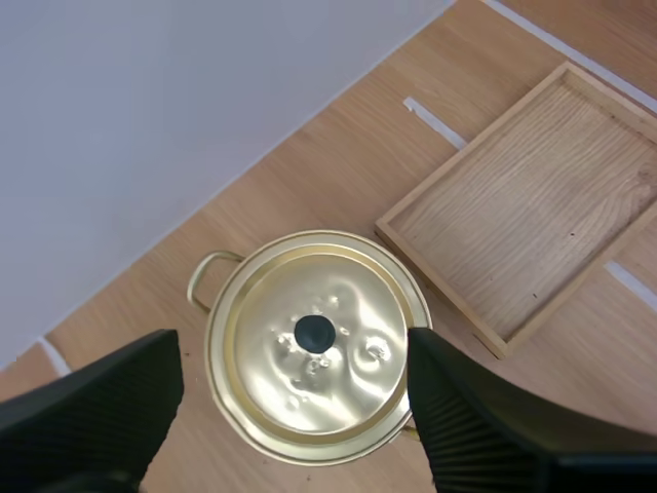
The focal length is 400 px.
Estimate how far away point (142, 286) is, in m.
0.408
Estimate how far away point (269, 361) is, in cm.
29.6
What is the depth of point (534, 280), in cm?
35.3
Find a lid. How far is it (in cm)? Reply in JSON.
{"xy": [311, 317], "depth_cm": 27.4}
